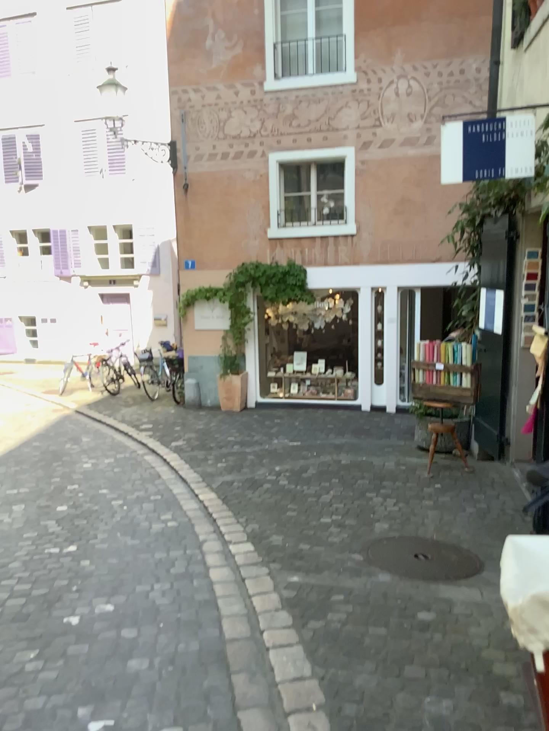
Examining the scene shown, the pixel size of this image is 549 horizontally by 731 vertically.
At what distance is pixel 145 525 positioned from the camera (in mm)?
4461

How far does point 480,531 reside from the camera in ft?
14.7

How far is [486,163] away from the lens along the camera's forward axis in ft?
13.5

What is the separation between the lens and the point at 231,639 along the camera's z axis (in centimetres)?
274

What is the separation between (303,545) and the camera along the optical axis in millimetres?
3920

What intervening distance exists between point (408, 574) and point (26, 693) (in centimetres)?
203

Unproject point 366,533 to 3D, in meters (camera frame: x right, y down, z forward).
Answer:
(0.62, 1.18, 4.18)

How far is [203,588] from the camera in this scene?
3328 mm

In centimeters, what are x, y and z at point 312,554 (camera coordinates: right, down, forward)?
(22, 118, 376)

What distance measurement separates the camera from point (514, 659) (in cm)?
250

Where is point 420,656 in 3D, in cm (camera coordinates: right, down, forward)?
(60, 122, 251)

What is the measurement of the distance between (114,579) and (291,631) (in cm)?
124

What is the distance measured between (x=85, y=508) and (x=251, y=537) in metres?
1.56

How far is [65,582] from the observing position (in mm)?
3471

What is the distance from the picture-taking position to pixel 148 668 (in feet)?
8.30
